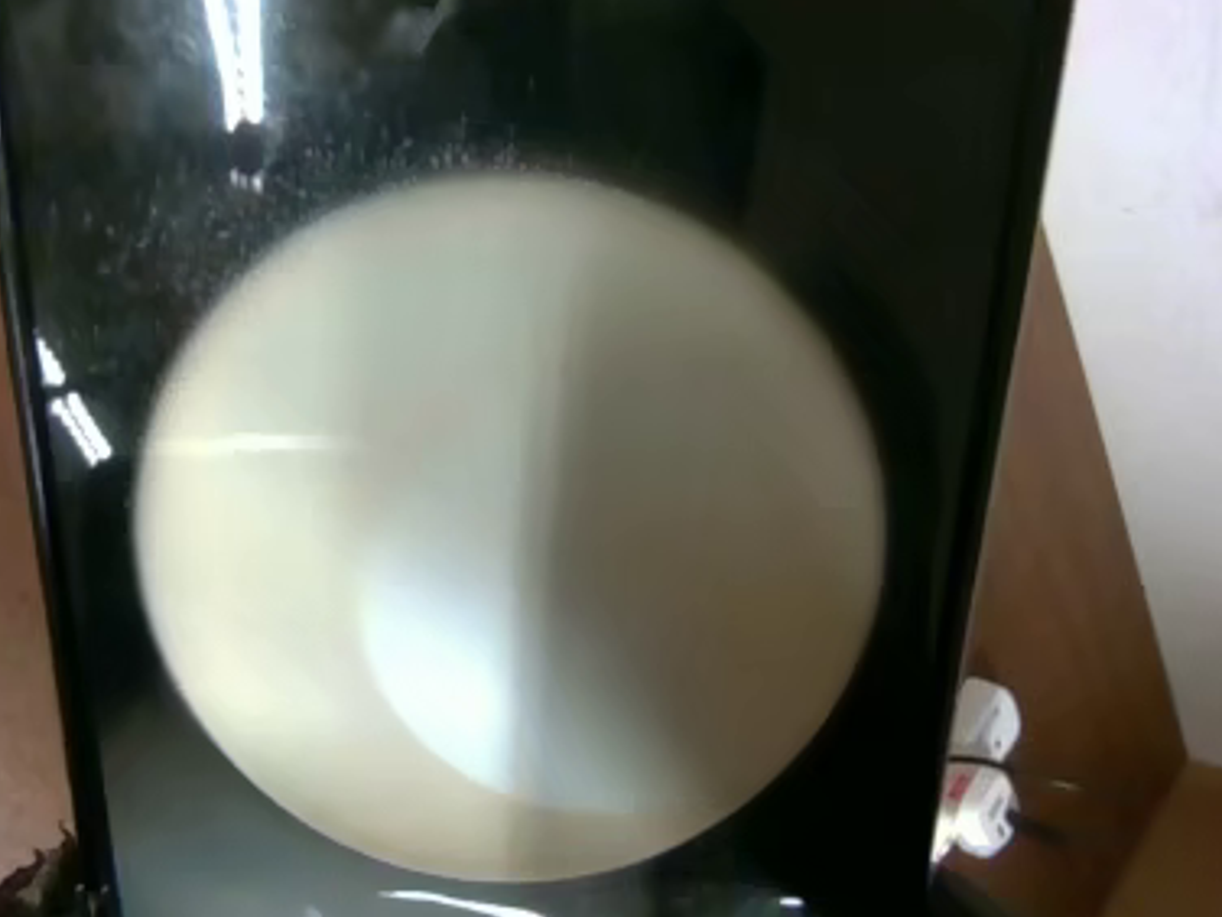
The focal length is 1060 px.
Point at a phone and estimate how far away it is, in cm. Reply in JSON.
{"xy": [797, 108], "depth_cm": 7.9}
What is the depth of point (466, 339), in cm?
8.3
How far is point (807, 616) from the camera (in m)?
0.090
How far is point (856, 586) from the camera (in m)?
0.090
